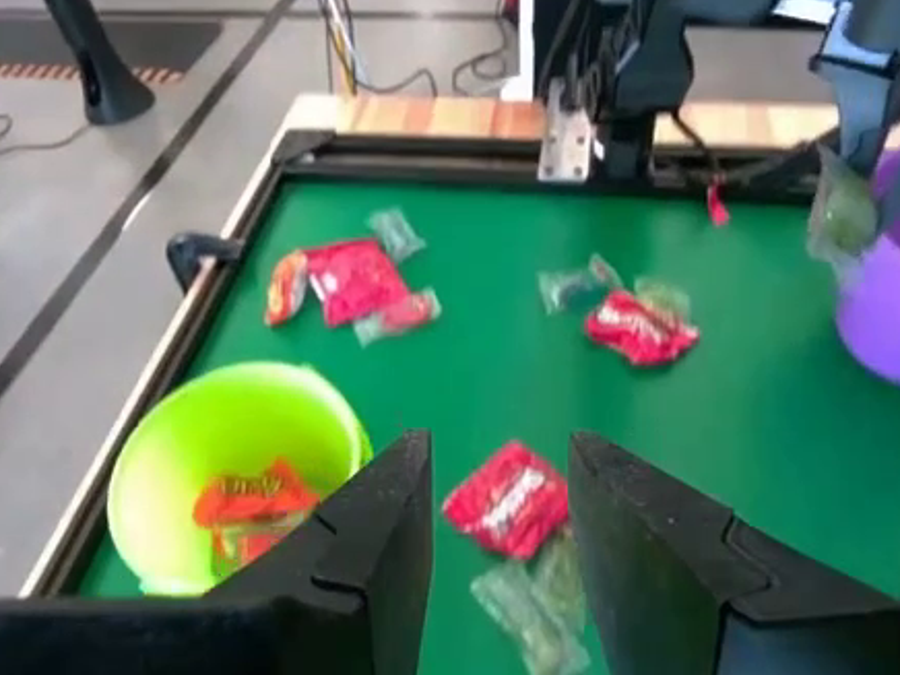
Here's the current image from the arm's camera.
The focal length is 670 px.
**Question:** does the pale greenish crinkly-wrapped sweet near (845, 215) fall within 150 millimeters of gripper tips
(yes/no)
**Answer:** no

